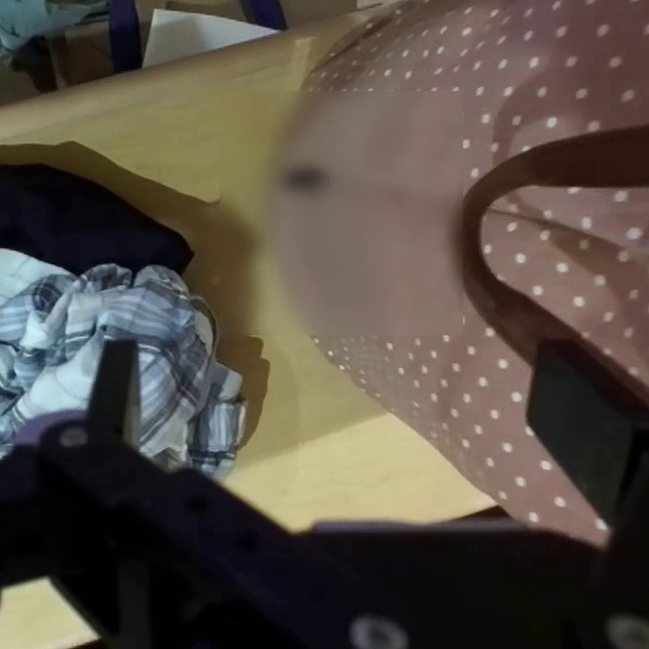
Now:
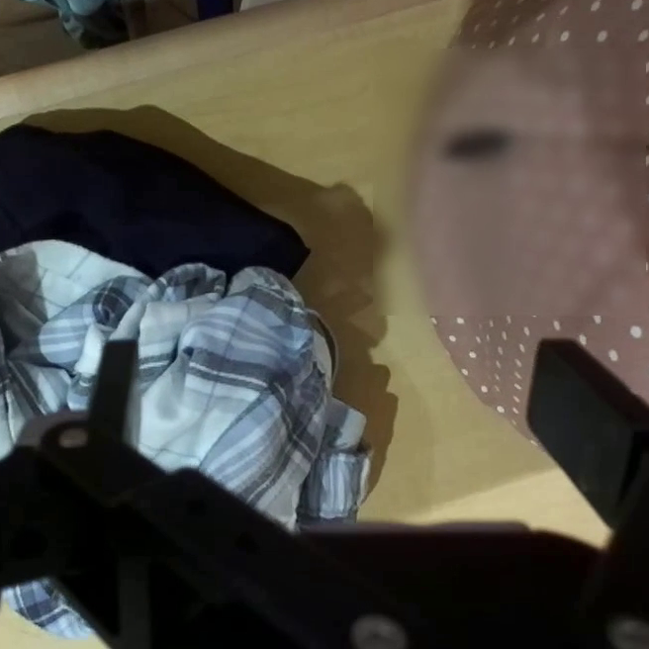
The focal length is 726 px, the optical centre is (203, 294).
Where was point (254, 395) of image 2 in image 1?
[151, 357]
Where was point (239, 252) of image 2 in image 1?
[141, 254]
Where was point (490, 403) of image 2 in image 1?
[335, 363]
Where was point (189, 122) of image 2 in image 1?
[103, 154]
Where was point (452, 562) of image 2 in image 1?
on the gripper
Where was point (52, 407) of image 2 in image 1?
[3, 373]
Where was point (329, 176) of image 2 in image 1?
[211, 194]
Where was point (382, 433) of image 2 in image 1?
[257, 389]
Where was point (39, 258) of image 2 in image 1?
out of view
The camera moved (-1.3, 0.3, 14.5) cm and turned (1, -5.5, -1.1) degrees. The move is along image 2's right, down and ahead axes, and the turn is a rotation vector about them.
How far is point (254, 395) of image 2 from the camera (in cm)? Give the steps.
Same point in image 1: (151, 357)
Lens distortion: small
Corrected for the turn = (151, 357) rotated by (-1, 5.5, 1.1) degrees = (219, 369)
Shift in x = 219 - 254 = -35 px
Pixels from centre = 219 - 203 = 16 px
Depth = (focal length · move right - pixels from centre · move ahead) / shift = (726 · (-1.3) - 16 · 14.5) / (-35) = (-943.8 - 232) / (-35) = -1175.8 / (-35) = 33.6 cm
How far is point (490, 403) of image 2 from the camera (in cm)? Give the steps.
Same point in image 1: (335, 363)
Lens distortion: small
Corrected for the turn = (335, 363) rotated by (-1, 5.5, 1.1) degrees = (407, 381)
Shift in x = 407 - 490 = -83 px
Pixels from centre = 407 - 203 = 204 px
Depth = (focal length · move right - pixels from centre · move ahead) / shift = (726 · (-1.3) - 204 · 14.5) / (-83) = (-943.8 - 2958) / (-83) = -3901.8 / (-83) = 47.0 cm
